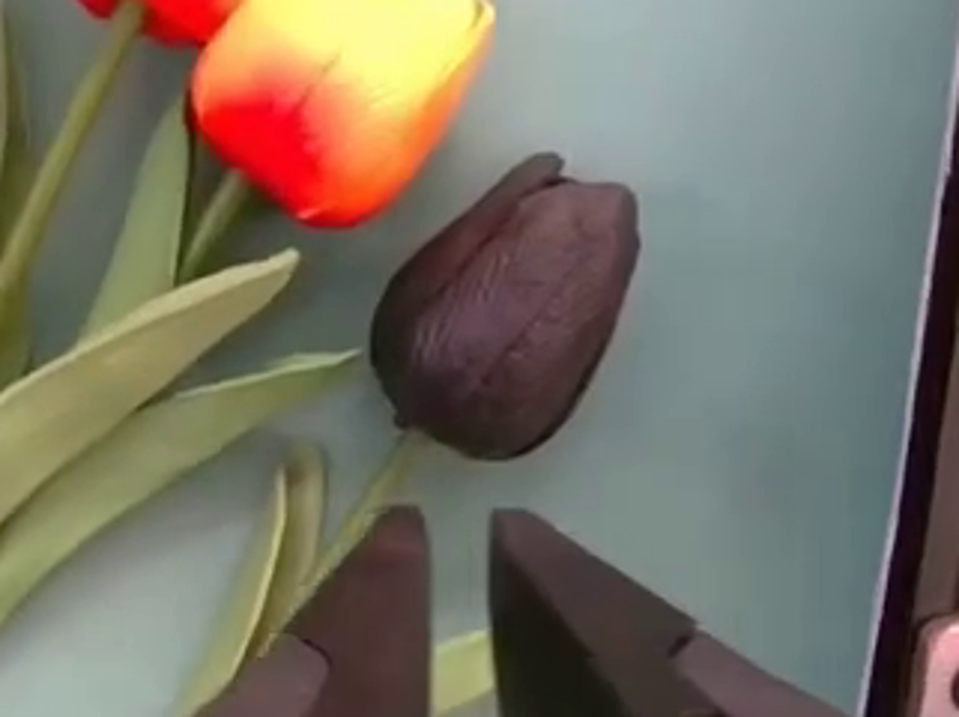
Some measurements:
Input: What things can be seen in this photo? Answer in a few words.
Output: Tulips, green leaves, stems and gripper jaws
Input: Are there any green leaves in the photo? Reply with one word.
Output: Yes
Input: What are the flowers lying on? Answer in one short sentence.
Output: The flowers are lying on a pale blue-green surface.
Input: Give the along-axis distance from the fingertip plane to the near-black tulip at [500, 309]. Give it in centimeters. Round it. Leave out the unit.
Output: 4
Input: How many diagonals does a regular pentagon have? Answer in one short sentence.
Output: A regular pentagon has five diagonals.
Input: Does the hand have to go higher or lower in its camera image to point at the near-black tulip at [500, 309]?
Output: up
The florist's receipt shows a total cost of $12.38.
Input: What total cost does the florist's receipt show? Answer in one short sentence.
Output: The receipt shows a total cost of $12.38.
